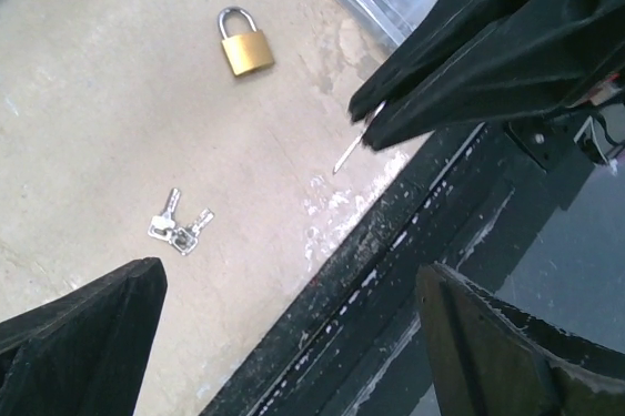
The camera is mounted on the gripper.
The span of the brass padlock near (245, 43) from edge to edge is four centimetres.
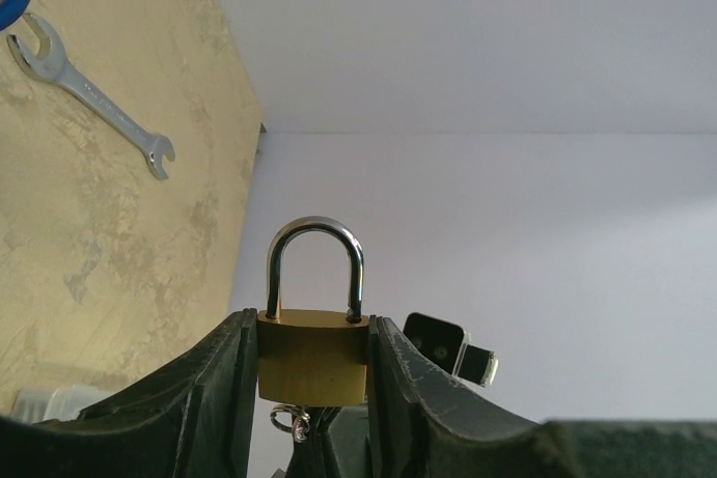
The span of the small brass padlock near (311, 357) from edge to edge is three centimetres.
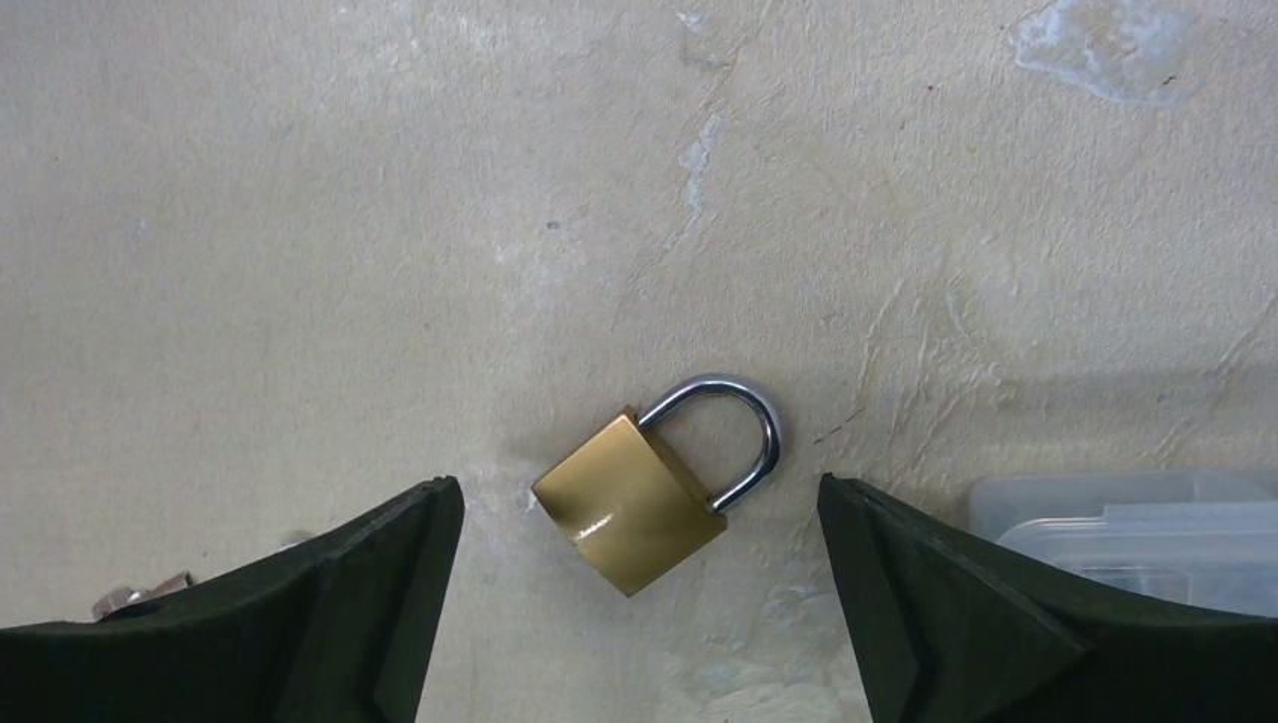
The span of the padlock near (630, 512) from edge to edge is four centimetres.
